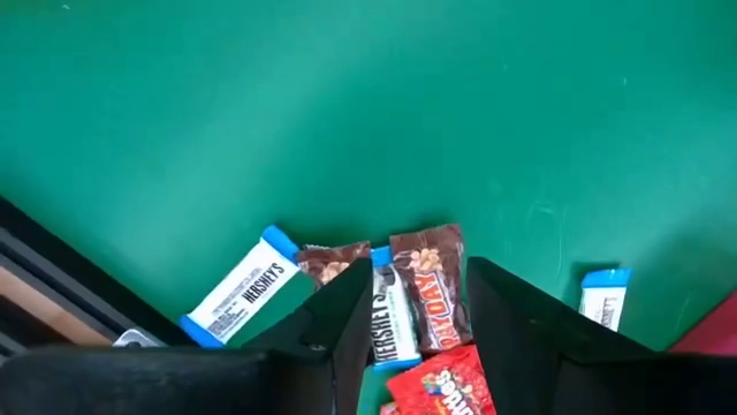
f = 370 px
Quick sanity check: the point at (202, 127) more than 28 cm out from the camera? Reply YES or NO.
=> NO.
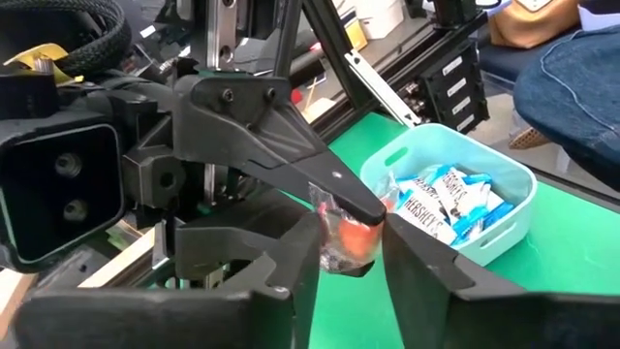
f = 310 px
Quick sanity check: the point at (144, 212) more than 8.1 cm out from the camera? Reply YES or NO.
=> YES.
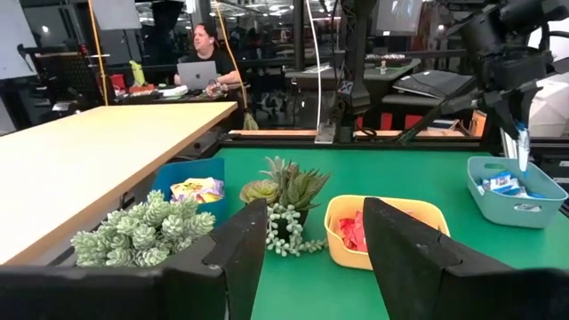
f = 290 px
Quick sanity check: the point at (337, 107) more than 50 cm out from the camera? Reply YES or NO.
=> YES.
